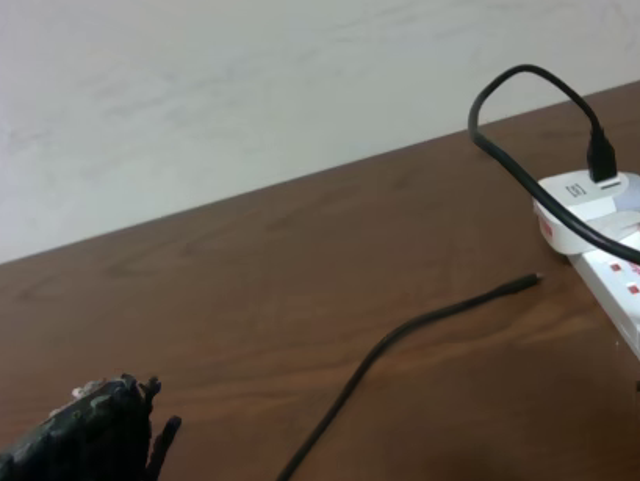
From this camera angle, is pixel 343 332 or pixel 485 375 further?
pixel 343 332

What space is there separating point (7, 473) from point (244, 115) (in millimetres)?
548

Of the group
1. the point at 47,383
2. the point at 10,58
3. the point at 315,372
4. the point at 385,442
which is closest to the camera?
the point at 385,442

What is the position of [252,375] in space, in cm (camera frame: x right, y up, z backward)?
(-4.5, -9.3, -36.3)

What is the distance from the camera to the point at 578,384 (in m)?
0.26

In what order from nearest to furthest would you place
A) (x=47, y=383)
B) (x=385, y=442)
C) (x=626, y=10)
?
(x=385, y=442)
(x=47, y=383)
(x=626, y=10)

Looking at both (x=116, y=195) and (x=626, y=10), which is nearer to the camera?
(x=626, y=10)

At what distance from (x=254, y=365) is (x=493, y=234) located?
0.21 meters

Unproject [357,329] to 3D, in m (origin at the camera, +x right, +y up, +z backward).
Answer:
(0.028, -0.063, -0.363)

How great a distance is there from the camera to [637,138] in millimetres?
440

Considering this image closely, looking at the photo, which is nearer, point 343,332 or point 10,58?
point 343,332

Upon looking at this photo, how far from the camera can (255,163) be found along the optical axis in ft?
2.03

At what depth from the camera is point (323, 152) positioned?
1.986ft

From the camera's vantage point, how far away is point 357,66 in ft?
1.80

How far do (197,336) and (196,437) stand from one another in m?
0.10

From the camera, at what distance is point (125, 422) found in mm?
94

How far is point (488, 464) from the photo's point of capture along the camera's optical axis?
9.76 inches

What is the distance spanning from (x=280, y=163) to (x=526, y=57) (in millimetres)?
307

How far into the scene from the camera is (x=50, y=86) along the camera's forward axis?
59.2 centimetres

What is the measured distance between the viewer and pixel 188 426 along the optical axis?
344mm

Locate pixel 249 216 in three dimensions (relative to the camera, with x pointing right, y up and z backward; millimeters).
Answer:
(-74, 26, -569)

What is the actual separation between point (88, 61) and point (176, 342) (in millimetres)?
338

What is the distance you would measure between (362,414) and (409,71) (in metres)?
0.39
